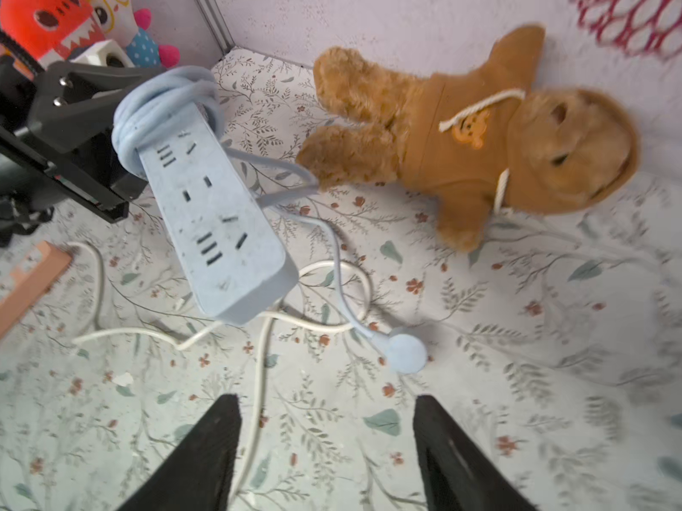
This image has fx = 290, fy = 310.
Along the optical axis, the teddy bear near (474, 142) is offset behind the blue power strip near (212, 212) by 148 millimeters.
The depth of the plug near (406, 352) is 267 millimeters.
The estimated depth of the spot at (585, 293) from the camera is 278 millimeters.
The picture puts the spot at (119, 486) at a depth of 284 millimeters.
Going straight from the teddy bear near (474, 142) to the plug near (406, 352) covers 199 millimeters.
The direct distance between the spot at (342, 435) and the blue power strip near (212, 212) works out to 228 millimeters.
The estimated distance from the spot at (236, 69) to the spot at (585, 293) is 684 millimeters.
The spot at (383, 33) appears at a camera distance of 427 millimeters.
